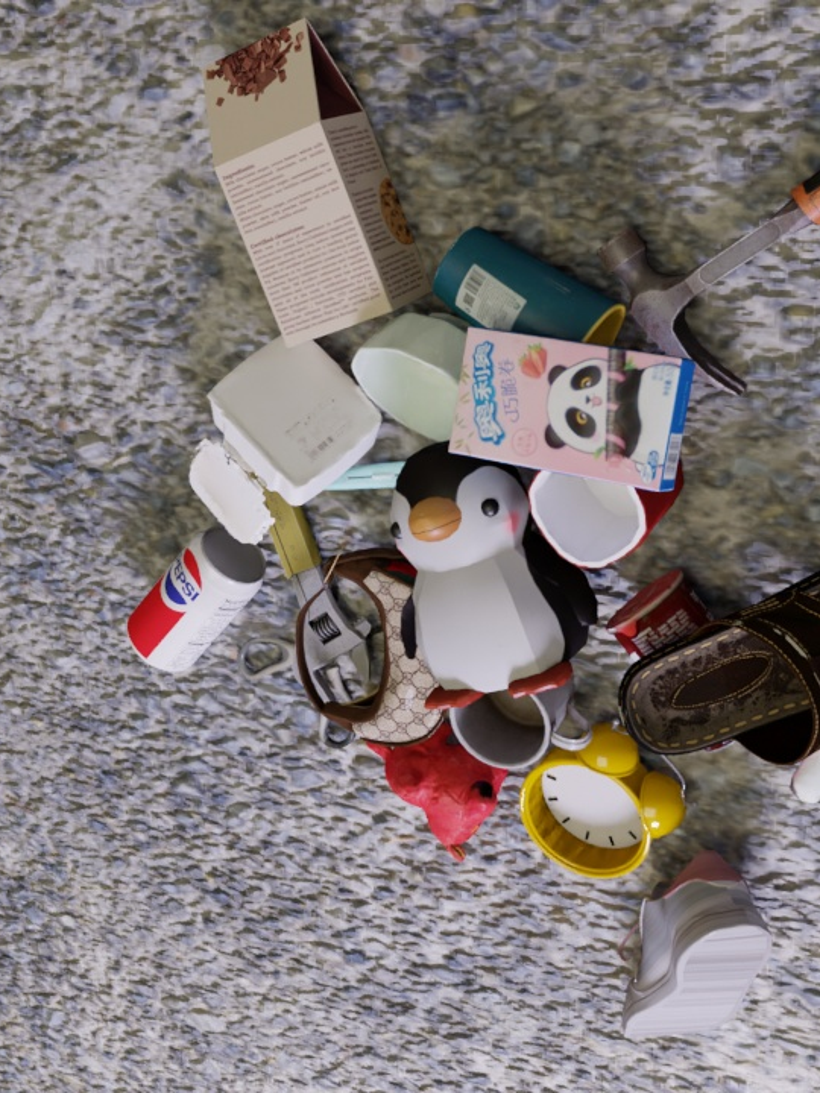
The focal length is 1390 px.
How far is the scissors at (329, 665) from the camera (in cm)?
121.0
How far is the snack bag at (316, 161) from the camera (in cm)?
100.9
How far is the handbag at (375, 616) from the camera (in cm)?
113.5
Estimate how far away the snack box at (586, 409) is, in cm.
91.9
